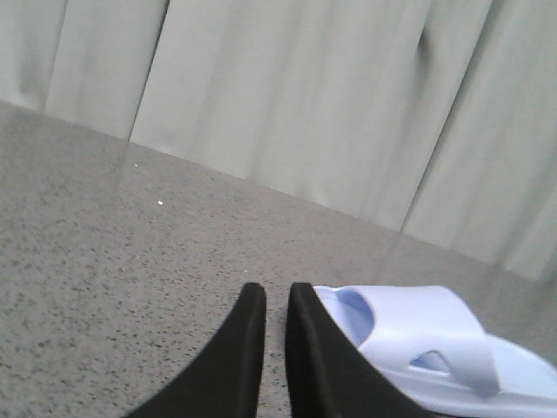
The spot at pixel (224, 182) is it farther from camera than the spot at pixel (285, 267)? Reply YES or NO.
YES
How far is the spot at pixel (513, 224) from where the picture was taken? No need to be exact. Answer in a sentence.
The spot at pixel (513, 224) sits 28 inches from the camera.
Estimate depth: the spot at pixel (291, 53). No need to be exact. Answer in a sentence.
The estimated depth of the spot at pixel (291, 53) from the camera is 24 inches.
Which of these is closer to the viewer: the spot at pixel (147, 337) or the spot at pixel (335, 286)? Answer in a sentence.
For the spot at pixel (147, 337) versus the spot at pixel (335, 286), closer to the camera is the spot at pixel (147, 337).
Depth estimate for the spot at pixel (388, 117), please. No need to be exact. Answer in a sentence.
The distance from the camera to the spot at pixel (388, 117) is 25 inches.
Tell me the distance between the spot at pixel (224, 182) and the spot at pixel (147, 337). No need to be exact. Answer in a sentence.
distance from the spot at pixel (224, 182) to the spot at pixel (147, 337) is roughly 14 inches
